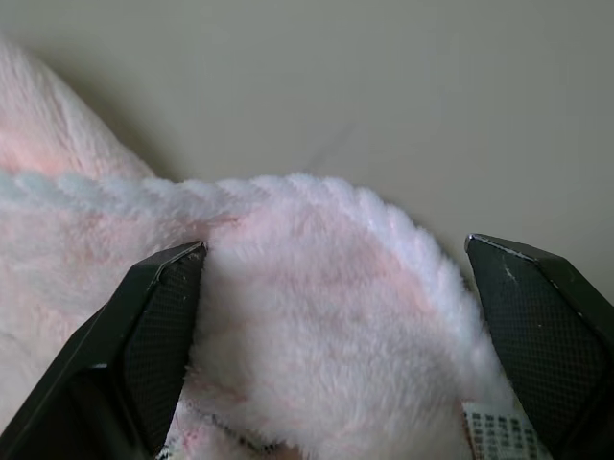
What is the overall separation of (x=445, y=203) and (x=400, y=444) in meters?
0.06

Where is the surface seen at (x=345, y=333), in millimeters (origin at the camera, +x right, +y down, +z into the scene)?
(9, 24, 86)

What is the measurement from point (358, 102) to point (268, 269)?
2.61 inches

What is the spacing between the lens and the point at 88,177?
9.2cm

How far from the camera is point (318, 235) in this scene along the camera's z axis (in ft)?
0.32

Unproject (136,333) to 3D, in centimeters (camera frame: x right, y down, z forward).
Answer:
(-2.8, 1.8, 6.4)

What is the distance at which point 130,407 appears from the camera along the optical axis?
2.46 inches

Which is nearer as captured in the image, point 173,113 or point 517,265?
point 517,265

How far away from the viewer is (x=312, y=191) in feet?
0.34

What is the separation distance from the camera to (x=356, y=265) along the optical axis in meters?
0.10

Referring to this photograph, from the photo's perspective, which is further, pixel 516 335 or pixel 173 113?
pixel 173 113

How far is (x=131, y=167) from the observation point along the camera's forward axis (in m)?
0.10

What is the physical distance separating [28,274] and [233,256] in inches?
1.89

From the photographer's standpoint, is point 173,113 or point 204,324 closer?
point 204,324

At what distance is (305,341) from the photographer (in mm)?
86

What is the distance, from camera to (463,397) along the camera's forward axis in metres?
0.08

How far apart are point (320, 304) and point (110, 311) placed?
4.5cm

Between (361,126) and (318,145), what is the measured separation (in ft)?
0.05

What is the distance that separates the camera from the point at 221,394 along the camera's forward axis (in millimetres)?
84

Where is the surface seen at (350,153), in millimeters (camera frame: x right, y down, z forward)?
(14, -23, 117)

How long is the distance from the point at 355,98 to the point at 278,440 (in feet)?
0.34
